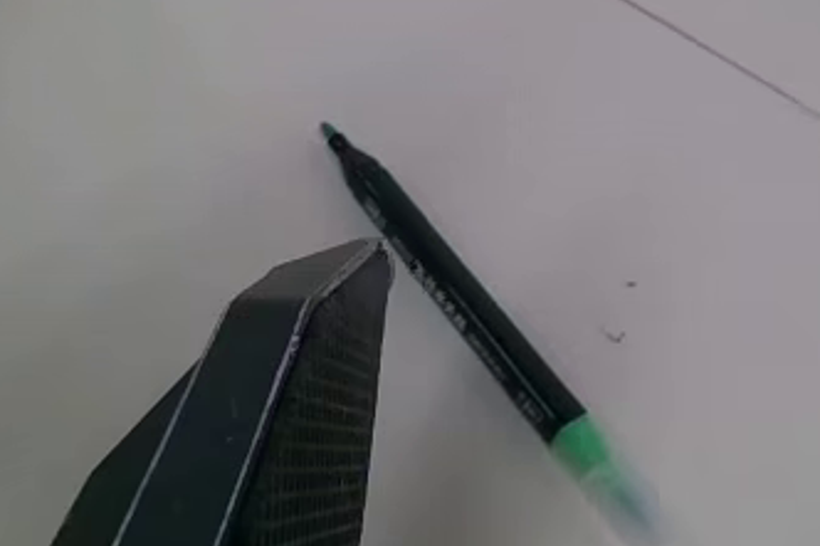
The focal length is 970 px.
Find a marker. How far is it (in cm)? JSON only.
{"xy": [537, 391], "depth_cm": 20.9}
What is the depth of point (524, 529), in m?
0.19
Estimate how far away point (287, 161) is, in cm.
24.2
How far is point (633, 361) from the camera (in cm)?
23.1
